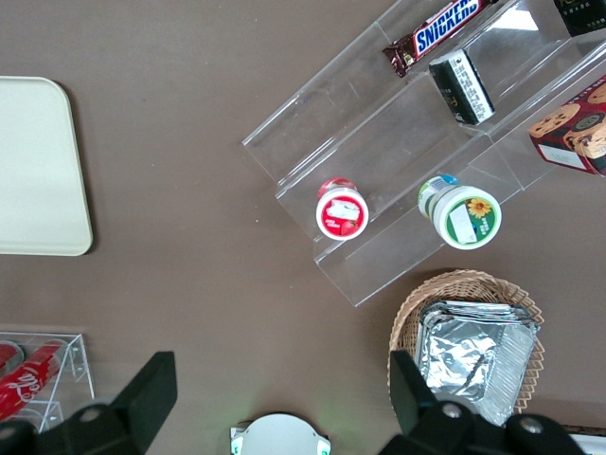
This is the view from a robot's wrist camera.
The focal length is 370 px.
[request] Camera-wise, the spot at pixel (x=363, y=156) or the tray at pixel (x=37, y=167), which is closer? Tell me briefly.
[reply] It looks like the spot at pixel (x=363, y=156) is nearer.
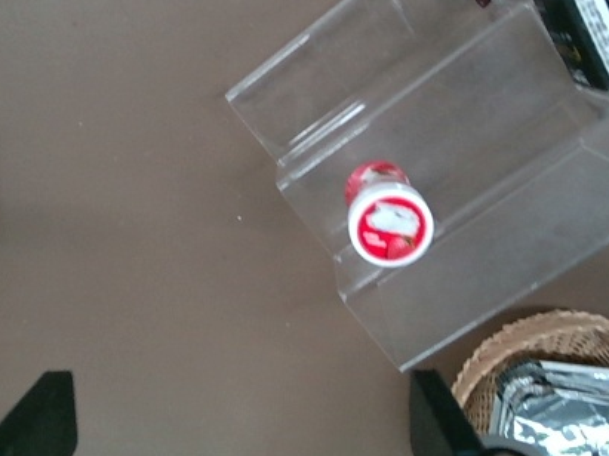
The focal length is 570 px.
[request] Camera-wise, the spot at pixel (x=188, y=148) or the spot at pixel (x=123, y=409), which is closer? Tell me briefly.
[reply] It looks like the spot at pixel (x=188, y=148) is nearer.
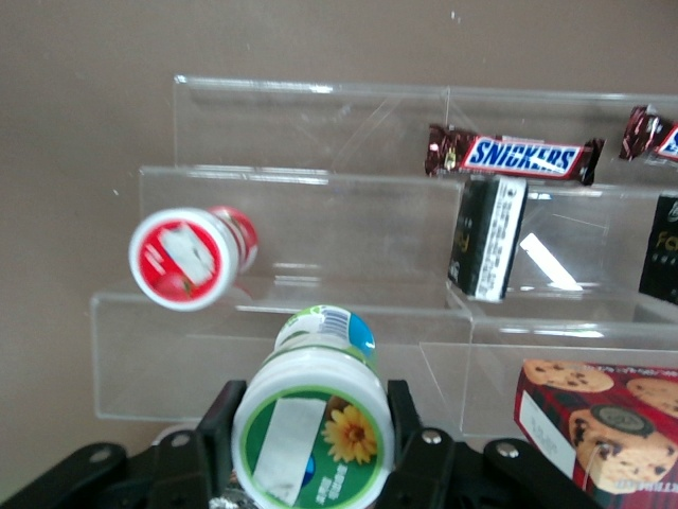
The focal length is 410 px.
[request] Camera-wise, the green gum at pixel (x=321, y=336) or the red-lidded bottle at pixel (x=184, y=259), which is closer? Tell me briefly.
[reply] It looks like the green gum is nearer.
